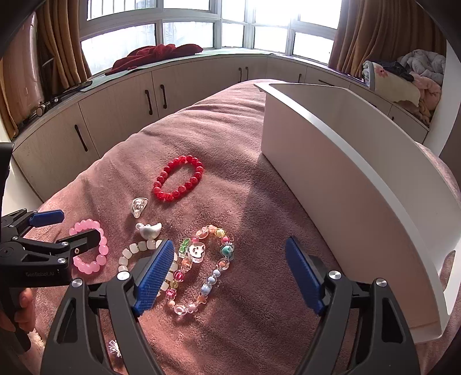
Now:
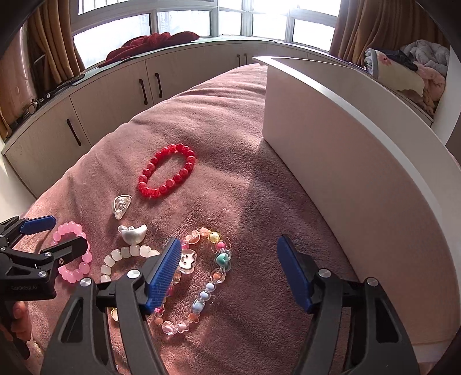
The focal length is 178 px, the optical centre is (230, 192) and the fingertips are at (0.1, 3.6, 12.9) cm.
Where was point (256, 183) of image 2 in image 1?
[255, 190]
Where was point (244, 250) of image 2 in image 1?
[244, 244]
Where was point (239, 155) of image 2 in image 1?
[241, 167]
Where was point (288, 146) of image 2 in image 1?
[282, 160]
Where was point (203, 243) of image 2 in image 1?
[211, 238]
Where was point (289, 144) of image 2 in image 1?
[284, 158]
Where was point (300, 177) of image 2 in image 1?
[292, 186]
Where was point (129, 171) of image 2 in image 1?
[144, 177]
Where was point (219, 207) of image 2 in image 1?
[224, 209]
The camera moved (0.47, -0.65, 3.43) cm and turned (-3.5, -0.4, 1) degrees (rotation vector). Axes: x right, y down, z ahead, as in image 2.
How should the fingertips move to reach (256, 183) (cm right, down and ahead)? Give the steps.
Match in image 1: (255, 190)
Lens distortion: small
With the camera's turn undone = (255, 190) rotated by (3.5, 0.4, -1) degrees = (256, 179)
Shift in y = 179 - 183 = -4 px, too small to triangulate
Depth by eye: about 17.3 cm
Right of the camera = (x - centre x) * depth / focal length = (256 - 230) * 17.3 / 178 = 2.5 cm
Down from the camera = (y - centre y) * depth / focal length = (183 - 192) * 17.3 / 178 = -0.9 cm
From the fingertips = (right, down, depth) - fingertips = (2.5, -0.9, 17.3) - (0.1, 3.6, 12.9) = (2.4, -4.5, 4.4) cm
Is that point where the fingertips would close? no
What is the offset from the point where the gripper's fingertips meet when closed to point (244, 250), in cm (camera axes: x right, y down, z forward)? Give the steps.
Match in image 1: (244, 244)
Lens distortion: small
With the camera's turn undone = (244, 244) rotated by (3.5, 0.4, -1) degrees = (246, 232)
Shift in y = 232 - 250 = -18 px
Pixels from centre = 232 - 192 = 40 px
Depth = (focal length * move down - pixels from centre * move ahead) / shift = (178 * (-0.65) - 40 * 3.43) / (-18) = (-115.7 - 137.2) / (-18) = -252.9 / (-18) = 14.1 cm
Right of the camera: about 1.1 cm
Down from the camera: about 4.9 cm
From the fingertips = (right, down, depth) - fingertips = (1.1, 4.9, 14.1) - (0.1, 3.6, 12.9) = (1.0, 1.3, 1.2) cm
Is that point where the fingertips would close? maybe
